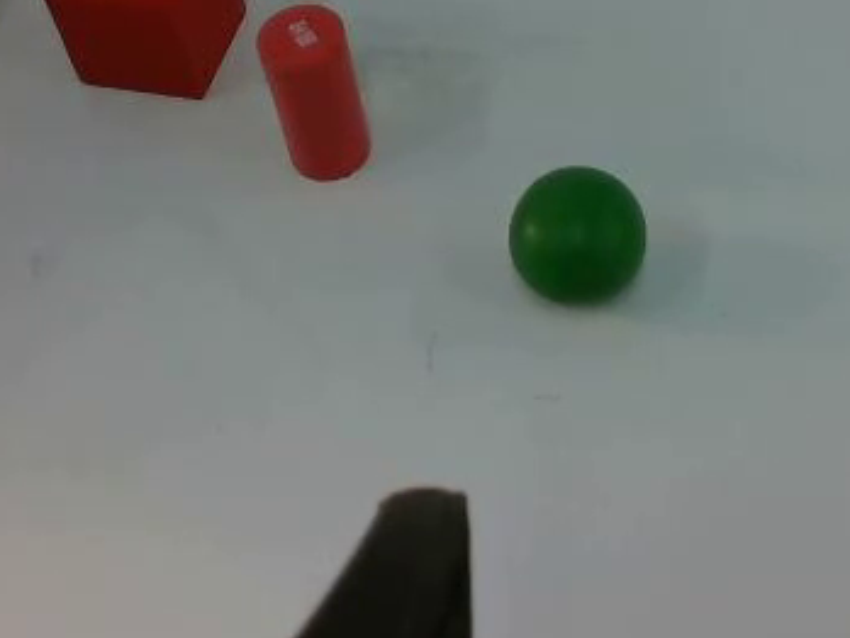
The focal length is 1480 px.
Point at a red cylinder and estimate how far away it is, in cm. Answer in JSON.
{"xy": [303, 47], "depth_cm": 47.2}
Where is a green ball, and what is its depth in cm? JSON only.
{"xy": [578, 230], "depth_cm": 45.2}
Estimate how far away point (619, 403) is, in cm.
45.2
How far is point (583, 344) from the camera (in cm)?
46.7
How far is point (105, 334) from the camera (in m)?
0.478
